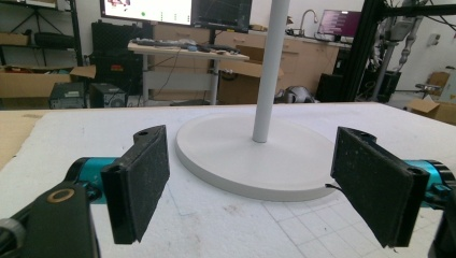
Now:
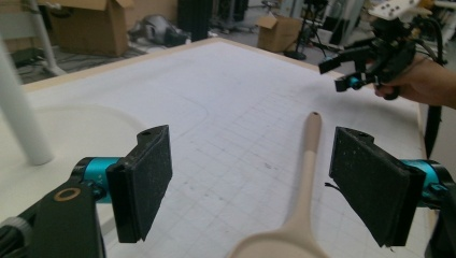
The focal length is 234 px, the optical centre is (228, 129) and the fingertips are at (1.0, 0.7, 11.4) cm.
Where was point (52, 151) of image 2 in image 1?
[267, 136]
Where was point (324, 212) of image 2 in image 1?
out of view
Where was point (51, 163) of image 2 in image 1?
[265, 144]
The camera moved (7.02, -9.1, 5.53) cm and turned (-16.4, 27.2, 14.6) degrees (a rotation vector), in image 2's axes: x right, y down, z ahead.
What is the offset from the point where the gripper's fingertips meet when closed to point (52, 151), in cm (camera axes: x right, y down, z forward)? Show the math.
In image 1: (267, 136)
Lens distortion: small
With the camera's turn undone = (267, 136) rotated by (16.4, -27.2, -14.6) degrees = (144, 70)
Disparity in x = 144 - 52 = 92 px
Pixels from centre = 144 - 228 = -84 px
Depth = (focal length * move right - pixels from centre * move ahead) / disparity = (234 * 7.02 - (-84) * 5.53) / 92 = (1642.68 - (-464.52)) / 92 = 2107.2 / 92 = 22.9 cm
Right of the camera ≈ -17.4 cm
Down from the camera ≈ 2.2 cm
Offset = (right, down, depth) - fingertips = (-17.4, 2.2, 22.9) - (1.0, 0.7, 11.4) = (-18.4, 1.5, 11.5) cm
If I closed now, would that point be between the fingertips? no
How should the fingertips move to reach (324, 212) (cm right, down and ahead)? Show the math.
In image 1: out of view, so can't triangulate
Estimated depth ≈ 22.6 cm
Right of the camera = (x - centre x) * depth / focal length = (324 - 228) * 22.6 / 234 = 9.3 cm
Down from the camera = (y - centre y) * depth / focal length = (212 - 129) * 22.6 / 234 = 8.0 cm
Offset = (right, down, depth) - fingertips = (9.3, 8.0, 22.6) - (1.0, 0.7, 11.4) = (8.3, 7.3, 11.2) cm
If I closed now, would that point be between the fingertips? no
